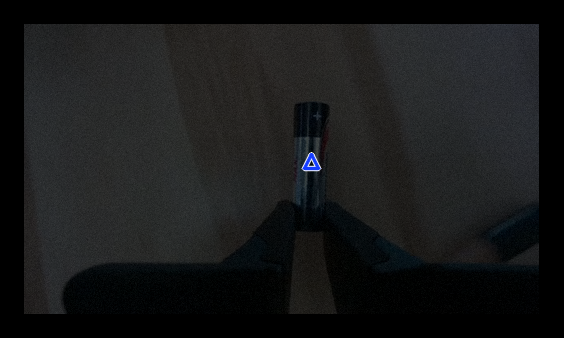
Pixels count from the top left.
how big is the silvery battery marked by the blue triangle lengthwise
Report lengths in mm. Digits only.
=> 49
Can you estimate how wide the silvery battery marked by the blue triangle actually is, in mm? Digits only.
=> 12
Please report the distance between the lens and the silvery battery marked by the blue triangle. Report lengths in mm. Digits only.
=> 99
